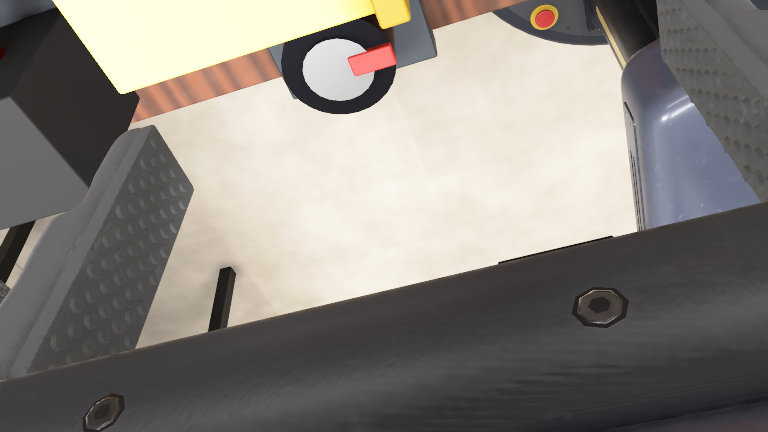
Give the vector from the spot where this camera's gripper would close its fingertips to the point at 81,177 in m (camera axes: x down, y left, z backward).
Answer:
(0.003, 0.199, -0.295)

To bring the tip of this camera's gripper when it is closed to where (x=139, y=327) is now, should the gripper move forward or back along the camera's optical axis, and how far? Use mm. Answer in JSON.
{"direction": "back", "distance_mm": 20}

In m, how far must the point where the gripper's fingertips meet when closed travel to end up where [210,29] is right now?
0.215

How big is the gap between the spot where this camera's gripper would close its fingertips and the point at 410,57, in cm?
47.8

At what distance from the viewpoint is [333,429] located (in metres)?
0.060

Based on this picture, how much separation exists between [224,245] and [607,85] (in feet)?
3.594

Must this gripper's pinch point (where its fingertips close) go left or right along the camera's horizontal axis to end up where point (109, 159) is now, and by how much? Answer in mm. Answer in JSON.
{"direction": "left", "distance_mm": 63}

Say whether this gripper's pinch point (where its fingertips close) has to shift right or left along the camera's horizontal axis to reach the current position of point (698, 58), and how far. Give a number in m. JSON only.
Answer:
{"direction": "right", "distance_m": 0.051}

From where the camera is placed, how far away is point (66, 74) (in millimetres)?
460

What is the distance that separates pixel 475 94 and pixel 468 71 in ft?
0.217

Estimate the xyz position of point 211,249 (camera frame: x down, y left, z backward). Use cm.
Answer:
(9.5, 48.8, -195.9)

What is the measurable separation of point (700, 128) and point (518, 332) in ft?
1.503

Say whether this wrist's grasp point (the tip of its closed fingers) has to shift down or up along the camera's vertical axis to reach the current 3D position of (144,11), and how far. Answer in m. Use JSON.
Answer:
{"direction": "up", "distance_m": 0.070}

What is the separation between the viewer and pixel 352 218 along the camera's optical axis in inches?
74.28

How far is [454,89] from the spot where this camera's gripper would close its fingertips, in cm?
148.3

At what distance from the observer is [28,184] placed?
0.449m

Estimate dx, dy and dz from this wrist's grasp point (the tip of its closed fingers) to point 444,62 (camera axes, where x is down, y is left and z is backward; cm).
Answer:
(-31.6, -13.2, -140.0)

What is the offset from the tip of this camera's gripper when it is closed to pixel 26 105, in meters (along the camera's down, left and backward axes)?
(-0.038, 0.217, -0.261)

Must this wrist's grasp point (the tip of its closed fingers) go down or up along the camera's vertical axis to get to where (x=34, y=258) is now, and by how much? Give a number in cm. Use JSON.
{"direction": "down", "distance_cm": 3.6}

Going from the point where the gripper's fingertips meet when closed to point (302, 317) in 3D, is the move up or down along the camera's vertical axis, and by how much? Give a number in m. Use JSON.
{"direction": "down", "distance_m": 0.038}
